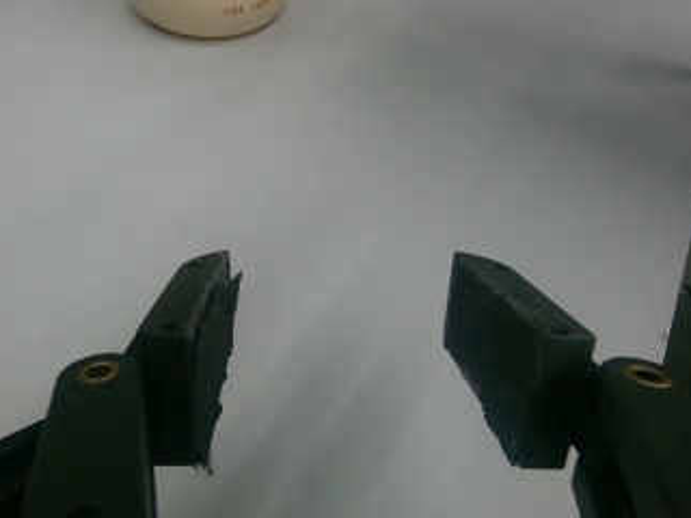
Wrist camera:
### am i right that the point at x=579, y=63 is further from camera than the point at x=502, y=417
Yes

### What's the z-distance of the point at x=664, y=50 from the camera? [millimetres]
About 359 mm

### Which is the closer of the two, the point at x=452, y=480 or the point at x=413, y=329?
The point at x=452, y=480

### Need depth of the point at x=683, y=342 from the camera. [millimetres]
About 339 mm

